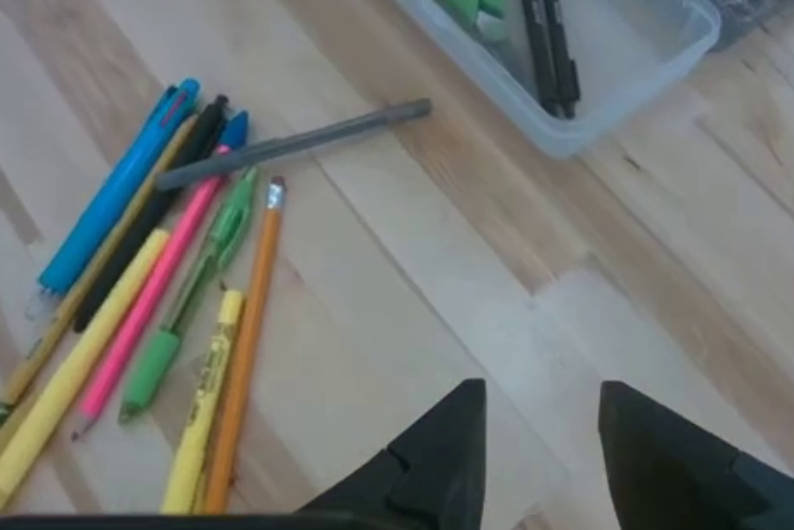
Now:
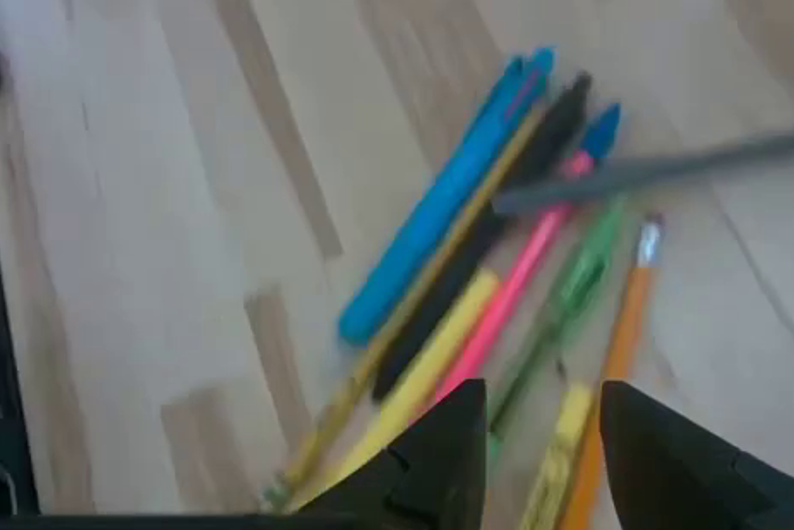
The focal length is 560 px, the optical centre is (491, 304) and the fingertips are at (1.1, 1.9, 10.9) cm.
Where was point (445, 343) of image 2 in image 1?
[132, 281]
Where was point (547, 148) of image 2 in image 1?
[198, 143]
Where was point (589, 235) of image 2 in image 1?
[232, 196]
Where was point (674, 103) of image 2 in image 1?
[287, 108]
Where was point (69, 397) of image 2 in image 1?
out of view
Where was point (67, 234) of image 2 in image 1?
out of view
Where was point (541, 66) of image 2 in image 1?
[190, 88]
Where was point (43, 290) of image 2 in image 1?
out of view
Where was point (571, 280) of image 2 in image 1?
[220, 224]
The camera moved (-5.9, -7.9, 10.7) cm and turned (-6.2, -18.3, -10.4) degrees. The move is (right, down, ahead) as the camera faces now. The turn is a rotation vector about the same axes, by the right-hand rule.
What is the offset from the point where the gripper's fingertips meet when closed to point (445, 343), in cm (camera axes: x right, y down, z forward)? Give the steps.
Same point in image 1: (132, 281)
Lens distortion: small
Without the rotation = (132, 281) rotated by (6.2, 18.3, 10.4) degrees = (357, 184)
Disparity in y = 184 - 343 = -159 px
Pixels from centre = 184 - 304 = -120 px
Depth = (focal length * move down - pixels from centre * move ahead) / disparity = (560 * (-7.9) - (-120) * 10.7) / (-159) = (-4424 - (-1284)) / (-159) = -3140 / (-159) = 19.7 cm
Right of the camera = (x - centre x) * depth / focal length = (445 - 491) * 19.7 / 560 = -1.6 cm
Down from the camera = (y - centre y) * depth / focal length = (343 - 304) * 19.7 / 560 = 1.4 cm
Offset = (right, down, depth) - fingertips = (-1.6, 1.4, 19.7) - (1.1, 1.9, 10.9) = (-2.7, -0.5, 8.8) cm
Between the fingers? no
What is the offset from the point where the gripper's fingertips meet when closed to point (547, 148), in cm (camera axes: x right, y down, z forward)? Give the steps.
Same point in image 1: (198, 143)
Lens distortion: small
Without the rotation = (198, 143) rotated by (6.2, 18.3, 10.4) degrees = (427, 62)
Disparity in x = 427 - 547 = -120 px
Pixels from centre = 427 - 491 = -64 px
Depth = (focal length * move right - pixels from centre * move ahead) / disparity = (560 * (-5.9) - (-64) * 10.7) / (-120) = (-3304 - (-684.8)) / (-120) = -2619.2 / (-120) = 21.8 cm
Right of the camera = (x - centre x) * depth / focal length = (547 - 491) * 21.8 / 560 = 2.2 cm
Down from the camera = (y - centre y) * depth / focal length = (148 - 304) * 21.8 / 560 = -6.1 cm
Offset = (right, down, depth) - fingertips = (2.2, -6.1, 21.8) - (1.1, 1.9, 10.9) = (1.1, -8.0, 10.9) cm
Between the fingers? no
